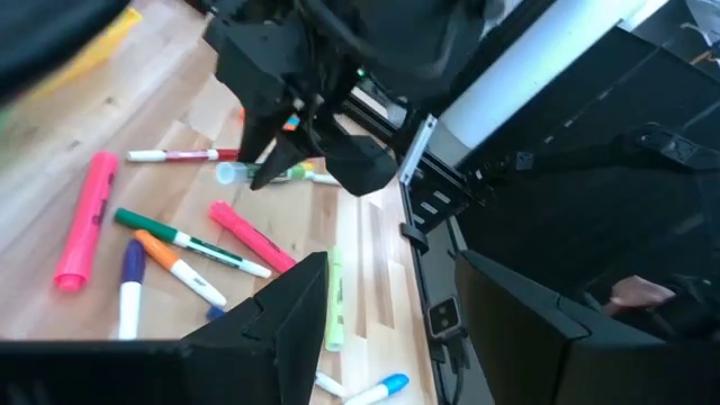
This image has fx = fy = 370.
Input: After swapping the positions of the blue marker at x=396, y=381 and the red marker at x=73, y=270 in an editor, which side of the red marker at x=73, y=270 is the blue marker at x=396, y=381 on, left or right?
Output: left
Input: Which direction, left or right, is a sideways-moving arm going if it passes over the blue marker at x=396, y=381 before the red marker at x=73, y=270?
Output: left
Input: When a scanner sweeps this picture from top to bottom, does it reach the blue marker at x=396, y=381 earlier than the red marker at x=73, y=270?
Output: no
